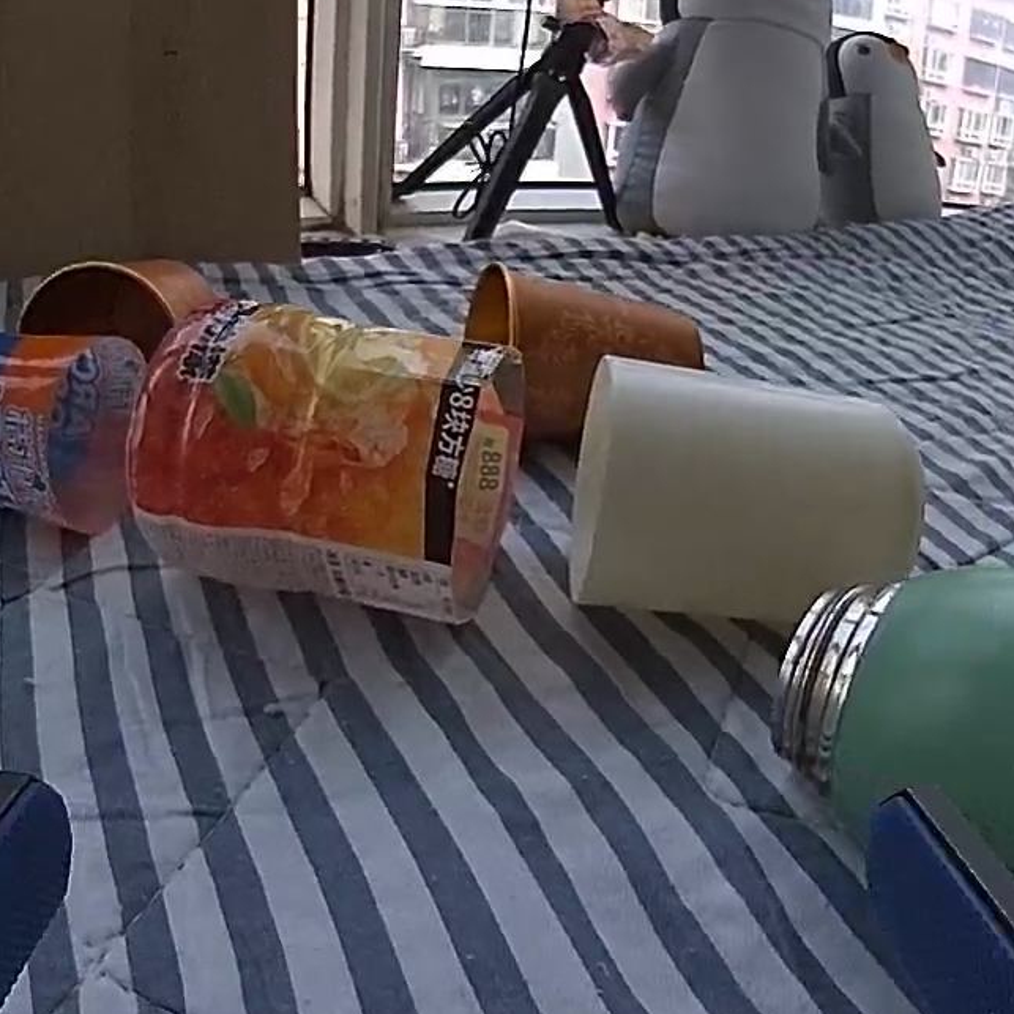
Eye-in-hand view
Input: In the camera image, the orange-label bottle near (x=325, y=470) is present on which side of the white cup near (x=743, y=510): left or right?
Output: left
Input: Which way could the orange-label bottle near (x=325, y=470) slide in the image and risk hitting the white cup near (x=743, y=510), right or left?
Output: right
